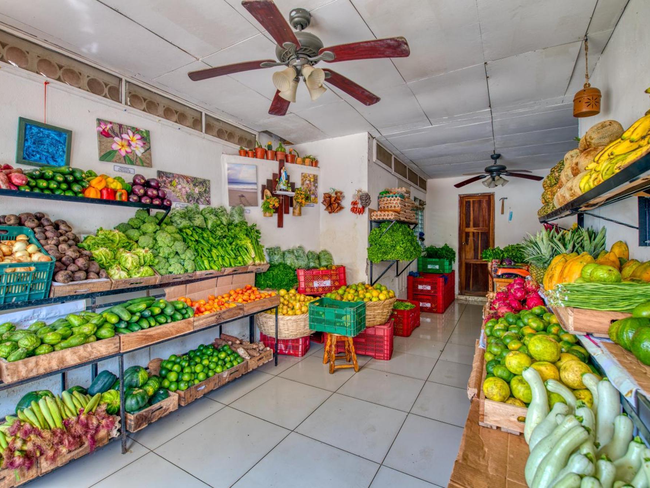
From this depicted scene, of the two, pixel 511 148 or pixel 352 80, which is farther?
pixel 511 148

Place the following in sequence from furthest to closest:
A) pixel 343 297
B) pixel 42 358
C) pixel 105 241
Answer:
pixel 343 297, pixel 105 241, pixel 42 358

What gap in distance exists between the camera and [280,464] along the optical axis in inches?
88.0

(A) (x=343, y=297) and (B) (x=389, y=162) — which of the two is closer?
(A) (x=343, y=297)

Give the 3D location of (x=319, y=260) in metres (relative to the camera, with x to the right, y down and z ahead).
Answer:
(-0.10, 0.29, 5.38)

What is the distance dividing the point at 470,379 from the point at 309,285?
3004 millimetres

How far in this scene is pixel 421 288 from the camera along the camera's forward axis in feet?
22.4

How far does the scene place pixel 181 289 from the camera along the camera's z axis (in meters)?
3.21

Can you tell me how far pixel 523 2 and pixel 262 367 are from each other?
4.30 meters

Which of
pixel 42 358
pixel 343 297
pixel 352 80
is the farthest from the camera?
pixel 343 297

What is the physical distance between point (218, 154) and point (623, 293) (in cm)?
436

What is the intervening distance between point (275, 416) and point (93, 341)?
163 centimetres

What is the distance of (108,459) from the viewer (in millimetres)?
2234

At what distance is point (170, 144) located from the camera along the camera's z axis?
374 cm

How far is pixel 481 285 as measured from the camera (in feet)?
27.7

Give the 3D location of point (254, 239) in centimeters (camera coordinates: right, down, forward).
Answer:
(-102, -7, 438)

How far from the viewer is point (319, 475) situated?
2.15m

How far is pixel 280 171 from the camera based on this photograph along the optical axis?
16.3ft

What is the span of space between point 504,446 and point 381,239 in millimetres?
3846

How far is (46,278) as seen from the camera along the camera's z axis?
213 centimetres

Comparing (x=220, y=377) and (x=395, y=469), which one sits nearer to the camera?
(x=395, y=469)

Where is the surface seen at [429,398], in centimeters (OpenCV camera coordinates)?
(105, 155, 319)

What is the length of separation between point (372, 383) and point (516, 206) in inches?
260
